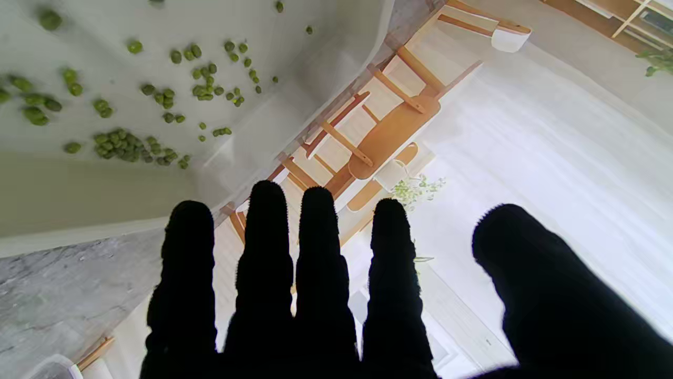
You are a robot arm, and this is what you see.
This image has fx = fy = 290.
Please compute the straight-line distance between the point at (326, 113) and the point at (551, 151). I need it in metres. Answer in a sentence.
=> A straight line from the point at (326, 113) to the point at (551, 151) would be 0.334 meters long.
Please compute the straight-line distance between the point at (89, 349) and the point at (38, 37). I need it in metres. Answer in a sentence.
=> A straight line from the point at (89, 349) to the point at (38, 37) would be 0.638 meters long.
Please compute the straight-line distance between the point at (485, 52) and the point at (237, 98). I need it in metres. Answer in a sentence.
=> A straight line from the point at (485, 52) to the point at (237, 98) would be 0.423 meters long.
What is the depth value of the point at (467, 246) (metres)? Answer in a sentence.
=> The image puts the point at (467, 246) at a depth of 0.411 meters.
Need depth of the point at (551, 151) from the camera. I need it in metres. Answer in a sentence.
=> Looking through the camera, the point at (551, 151) is about 0.403 meters away.
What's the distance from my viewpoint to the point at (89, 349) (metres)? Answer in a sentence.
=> The estimated depth of the point at (89, 349) from the camera is 0.519 meters.
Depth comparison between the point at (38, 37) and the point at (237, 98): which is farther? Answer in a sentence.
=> Measured from the camera, the farther of the point at (38, 37) and the point at (237, 98) is the point at (237, 98).
